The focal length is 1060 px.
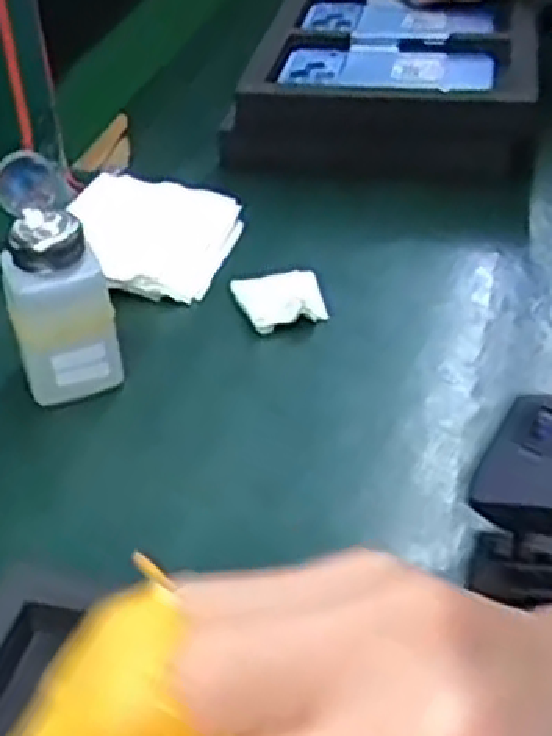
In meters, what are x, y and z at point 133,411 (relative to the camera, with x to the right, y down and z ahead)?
(-0.078, 0.024, 0.585)

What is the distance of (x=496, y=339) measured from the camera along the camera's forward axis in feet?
2.048

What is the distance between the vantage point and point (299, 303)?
0.638 meters

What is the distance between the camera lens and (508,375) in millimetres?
596

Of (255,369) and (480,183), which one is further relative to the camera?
(480,183)

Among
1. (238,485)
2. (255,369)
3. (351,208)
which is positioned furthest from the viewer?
(351,208)

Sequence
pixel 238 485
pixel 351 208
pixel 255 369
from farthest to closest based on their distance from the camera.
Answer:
1. pixel 351 208
2. pixel 255 369
3. pixel 238 485

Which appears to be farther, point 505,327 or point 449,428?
point 505,327

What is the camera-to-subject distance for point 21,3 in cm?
63.0

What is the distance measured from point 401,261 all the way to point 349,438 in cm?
18.2

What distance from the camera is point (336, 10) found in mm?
911

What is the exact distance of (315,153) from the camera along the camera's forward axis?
0.775m

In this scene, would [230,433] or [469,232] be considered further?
[469,232]

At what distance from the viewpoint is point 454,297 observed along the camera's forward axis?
667 millimetres

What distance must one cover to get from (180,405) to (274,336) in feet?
0.256

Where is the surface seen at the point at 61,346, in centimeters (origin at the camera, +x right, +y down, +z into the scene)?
(-11.6, -1.2, 57.2)

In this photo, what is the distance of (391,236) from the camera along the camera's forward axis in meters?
0.737

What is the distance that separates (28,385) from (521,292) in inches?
11.89

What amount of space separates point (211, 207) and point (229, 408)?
20.0 cm

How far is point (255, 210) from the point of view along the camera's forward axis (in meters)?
0.741

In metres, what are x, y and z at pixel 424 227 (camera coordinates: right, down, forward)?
(0.104, -0.099, 0.744)

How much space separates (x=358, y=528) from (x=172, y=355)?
0.166 metres

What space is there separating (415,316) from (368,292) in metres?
0.040
